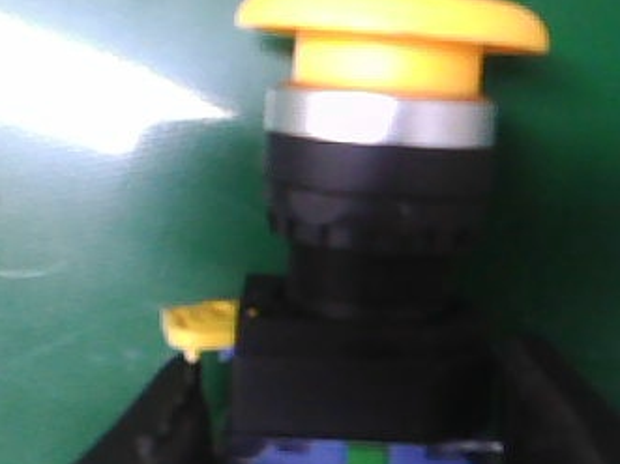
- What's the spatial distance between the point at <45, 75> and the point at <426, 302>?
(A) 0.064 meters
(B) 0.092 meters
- A
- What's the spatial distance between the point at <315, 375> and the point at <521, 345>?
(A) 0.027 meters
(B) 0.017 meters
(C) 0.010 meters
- A
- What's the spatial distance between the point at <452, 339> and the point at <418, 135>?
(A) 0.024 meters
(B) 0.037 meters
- A
